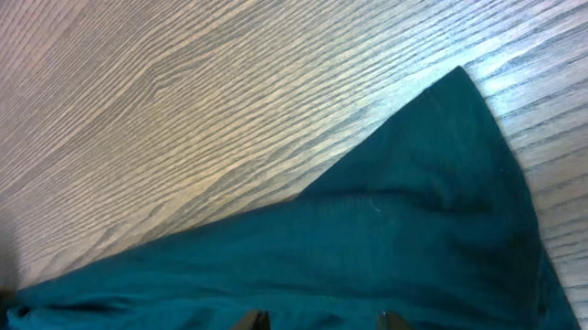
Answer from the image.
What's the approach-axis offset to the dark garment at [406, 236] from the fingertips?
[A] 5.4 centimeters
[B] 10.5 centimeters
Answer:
B
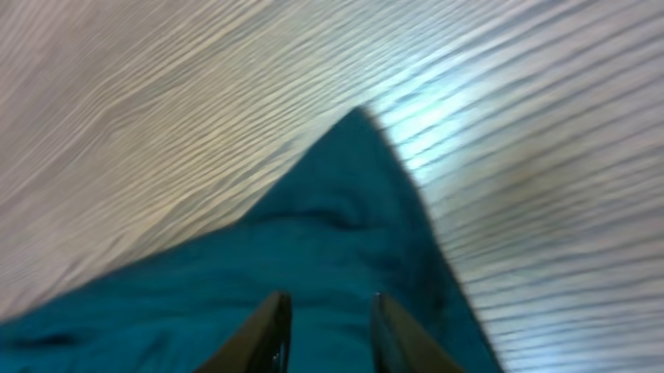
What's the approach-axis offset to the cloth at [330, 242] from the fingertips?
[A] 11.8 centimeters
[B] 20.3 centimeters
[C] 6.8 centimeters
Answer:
A
